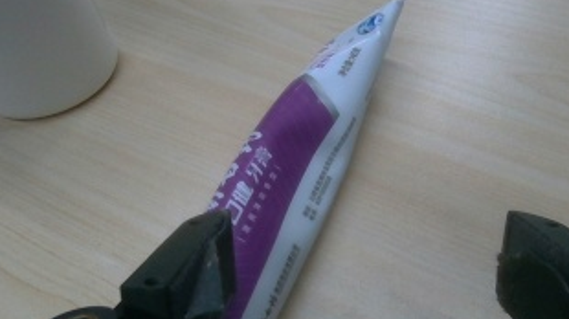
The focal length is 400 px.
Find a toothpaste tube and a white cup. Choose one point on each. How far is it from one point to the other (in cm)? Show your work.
Toothpaste tube: pixel (278, 189), depth ≈ 12.8 cm
White cup: pixel (28, 48), depth ≈ 16.0 cm
Difference in the image plane ≈ 12.1 cm
Depth difference = 16.0 − 12.8 = 3.2 cm
Total distance = √(difference in the image plane² + depth difference²) = √(12.1² + 3.2²) = 12.5 cm
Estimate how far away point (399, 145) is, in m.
0.169
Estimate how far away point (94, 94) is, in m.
0.191
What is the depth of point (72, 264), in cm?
14.6
